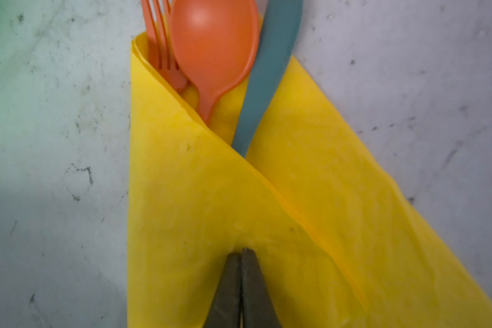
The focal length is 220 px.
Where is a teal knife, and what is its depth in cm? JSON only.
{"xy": [285, 5], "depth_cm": 8.1}
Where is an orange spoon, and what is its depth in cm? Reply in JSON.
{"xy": [215, 11], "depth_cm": 8.5}
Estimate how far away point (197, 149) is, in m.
0.09
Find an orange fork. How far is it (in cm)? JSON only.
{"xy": [161, 58], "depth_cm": 10.1}
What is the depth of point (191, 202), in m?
0.10
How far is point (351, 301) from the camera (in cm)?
7.9
